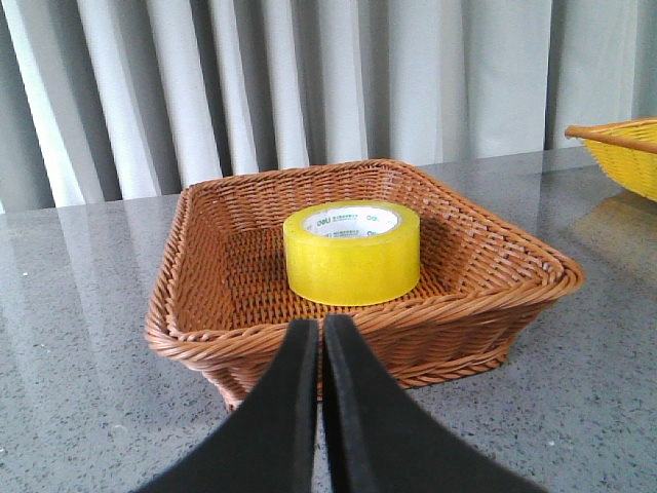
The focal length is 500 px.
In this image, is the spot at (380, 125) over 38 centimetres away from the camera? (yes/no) yes
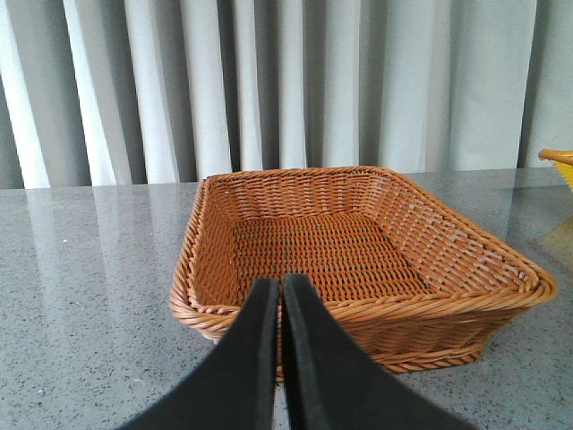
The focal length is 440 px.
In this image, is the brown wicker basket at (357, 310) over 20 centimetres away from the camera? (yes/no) yes
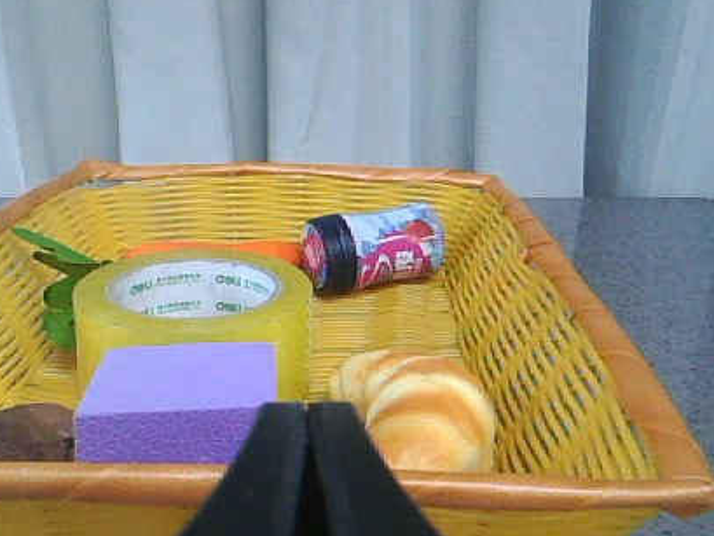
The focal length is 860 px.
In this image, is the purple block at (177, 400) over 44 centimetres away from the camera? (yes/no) no
